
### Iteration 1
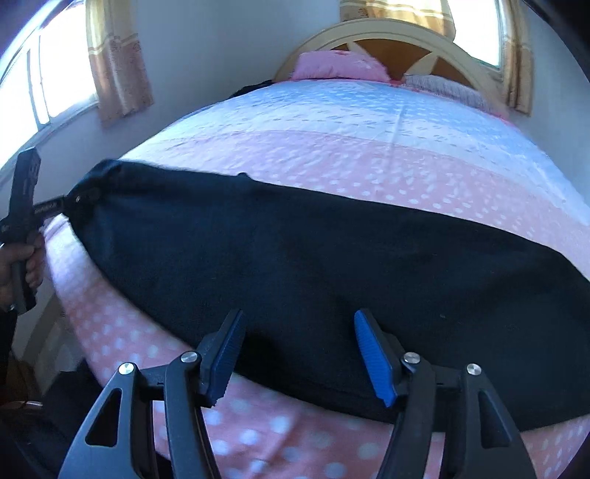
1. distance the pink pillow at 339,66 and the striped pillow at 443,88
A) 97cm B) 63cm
B
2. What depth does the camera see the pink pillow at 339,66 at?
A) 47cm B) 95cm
B

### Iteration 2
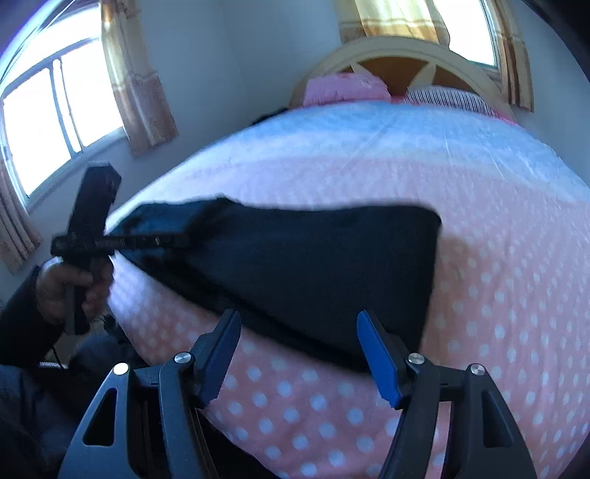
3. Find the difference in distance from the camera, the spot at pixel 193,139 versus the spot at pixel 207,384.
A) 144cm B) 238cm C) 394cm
A

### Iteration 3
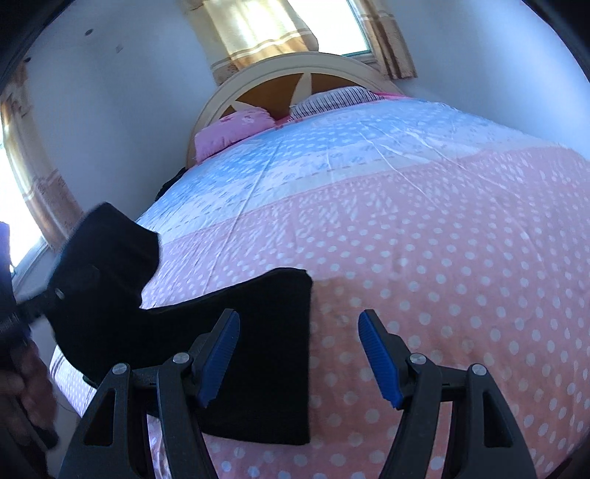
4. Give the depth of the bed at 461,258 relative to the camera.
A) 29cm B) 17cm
B
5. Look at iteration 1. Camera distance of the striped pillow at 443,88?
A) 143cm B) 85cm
B
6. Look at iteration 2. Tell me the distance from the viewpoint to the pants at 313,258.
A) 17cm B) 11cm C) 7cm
A
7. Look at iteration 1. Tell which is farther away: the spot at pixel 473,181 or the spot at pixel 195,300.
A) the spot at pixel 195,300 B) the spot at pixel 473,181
B
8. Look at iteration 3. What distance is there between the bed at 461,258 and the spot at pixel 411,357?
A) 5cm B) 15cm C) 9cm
B
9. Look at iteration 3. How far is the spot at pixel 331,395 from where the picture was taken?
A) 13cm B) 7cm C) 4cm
A
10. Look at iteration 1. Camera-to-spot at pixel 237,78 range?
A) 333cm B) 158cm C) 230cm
B
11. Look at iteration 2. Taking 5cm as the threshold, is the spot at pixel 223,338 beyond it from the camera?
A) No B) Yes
B
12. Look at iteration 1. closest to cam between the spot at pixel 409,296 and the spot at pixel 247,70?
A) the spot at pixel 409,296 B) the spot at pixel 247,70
A
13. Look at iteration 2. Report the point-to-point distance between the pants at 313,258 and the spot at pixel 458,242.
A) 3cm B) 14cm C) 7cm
B
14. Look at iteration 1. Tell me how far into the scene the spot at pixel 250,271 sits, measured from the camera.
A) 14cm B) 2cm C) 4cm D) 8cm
A
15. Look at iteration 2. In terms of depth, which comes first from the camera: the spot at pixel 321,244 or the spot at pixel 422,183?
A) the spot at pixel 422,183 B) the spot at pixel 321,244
B
